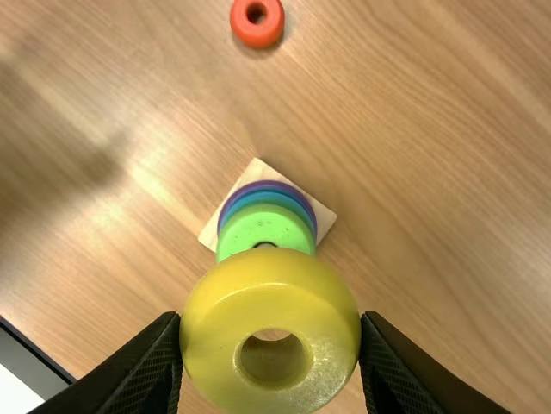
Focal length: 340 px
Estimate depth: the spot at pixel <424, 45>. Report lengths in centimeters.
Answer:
28.2 centimeters
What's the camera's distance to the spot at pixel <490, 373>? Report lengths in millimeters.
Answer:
311 millimeters
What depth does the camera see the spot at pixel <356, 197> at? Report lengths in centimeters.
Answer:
29.3 centimeters
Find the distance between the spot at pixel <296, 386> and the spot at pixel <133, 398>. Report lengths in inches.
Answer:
1.8 inches
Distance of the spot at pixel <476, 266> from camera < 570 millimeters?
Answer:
yes
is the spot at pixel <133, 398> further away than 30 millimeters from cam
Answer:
yes
